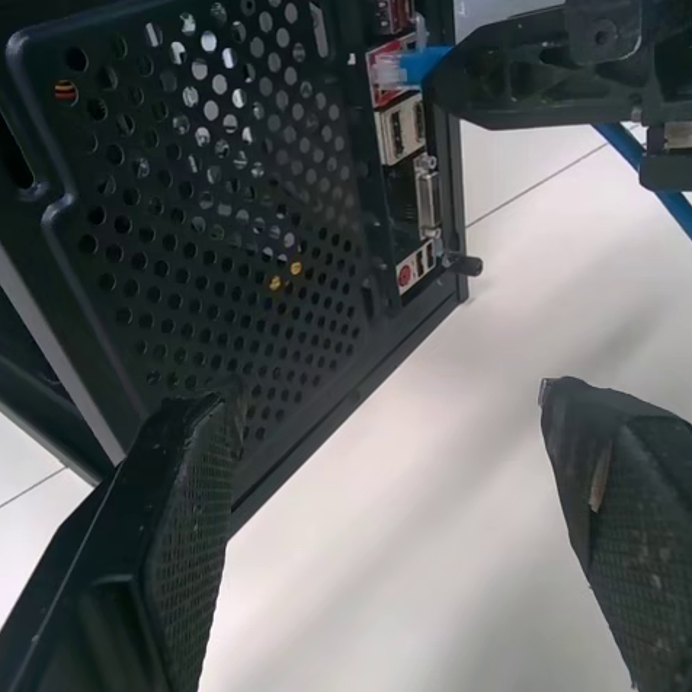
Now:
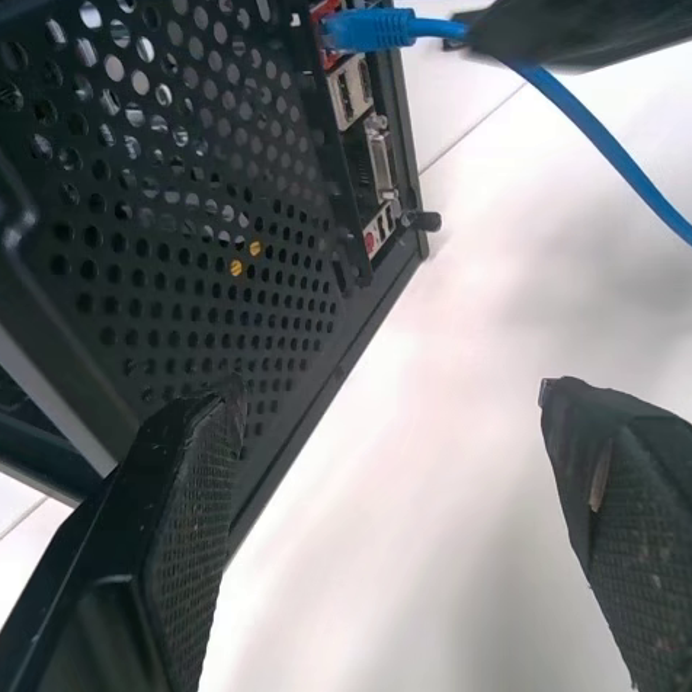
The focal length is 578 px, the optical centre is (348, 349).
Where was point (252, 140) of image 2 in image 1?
[293, 162]
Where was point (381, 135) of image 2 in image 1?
[429, 175]
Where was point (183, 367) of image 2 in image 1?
[194, 359]
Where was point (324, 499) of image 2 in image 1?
[315, 514]
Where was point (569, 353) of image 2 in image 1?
hidden
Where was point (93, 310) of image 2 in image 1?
[113, 290]
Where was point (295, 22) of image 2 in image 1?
[352, 61]
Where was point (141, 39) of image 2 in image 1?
[197, 60]
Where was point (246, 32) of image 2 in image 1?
[300, 65]
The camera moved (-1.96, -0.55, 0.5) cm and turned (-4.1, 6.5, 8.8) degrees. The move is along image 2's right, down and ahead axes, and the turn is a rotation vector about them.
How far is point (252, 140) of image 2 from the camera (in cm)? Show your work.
Same point in image 1: (293, 162)
Lens distortion: small
Without the rotation = (293, 162) rotated by (4.1, -6.5, -8.8) degrees = (191, 127)
Shift in x = 191 - 252 = -61 px
Pixels from centre = 191 - 348 = -157 px
Depth = (focal length × move right - pixels from centre × move ahead) / shift = (578 × (-1.96) - (-157) × 0.5) / (-61) = (-1132.88 - (-78.5)) / (-61) = -1054.38 / (-61) = 17.3 cm
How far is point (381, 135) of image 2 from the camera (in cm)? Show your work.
Same point in image 1: (429, 175)
Lens distortion: small
Without the rotation = (429, 175) rotated by (4.1, -6.5, -8.8) degrees = (333, 125)
Shift in x = 333 - 381 = -48 px
Pixels from centre = 333 - 348 = -15 px
Depth = (focal length × move right - pixels from centre × move ahead) / shift = (578 × (-1.96) - (-15) × 0.5) / (-48) = (-1132.88 - (-7.5)) / (-48) = -1125.38 / (-48) = 23.4 cm
